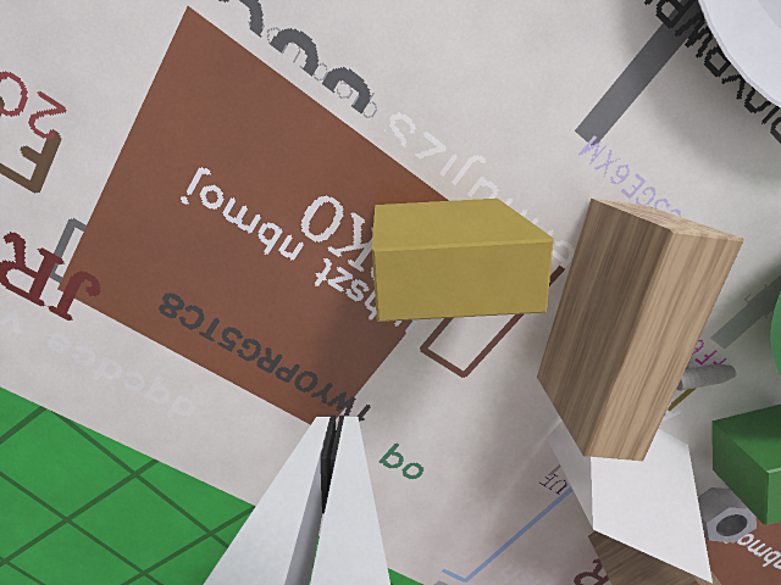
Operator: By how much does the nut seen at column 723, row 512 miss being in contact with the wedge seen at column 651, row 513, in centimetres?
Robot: 3.2 cm
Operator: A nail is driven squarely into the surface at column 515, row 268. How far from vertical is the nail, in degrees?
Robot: 0 degrees
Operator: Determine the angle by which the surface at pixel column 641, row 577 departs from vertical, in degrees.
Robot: 0 degrees
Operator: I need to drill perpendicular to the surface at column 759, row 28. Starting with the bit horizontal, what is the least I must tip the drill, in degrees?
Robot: 71 degrees
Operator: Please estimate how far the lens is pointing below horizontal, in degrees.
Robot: 68 degrees
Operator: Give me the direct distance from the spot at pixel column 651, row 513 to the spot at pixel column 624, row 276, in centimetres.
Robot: 12.1 cm
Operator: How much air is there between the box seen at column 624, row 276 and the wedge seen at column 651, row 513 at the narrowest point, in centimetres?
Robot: 0.7 cm
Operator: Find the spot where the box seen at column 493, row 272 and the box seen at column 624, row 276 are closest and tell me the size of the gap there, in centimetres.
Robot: 3.4 cm
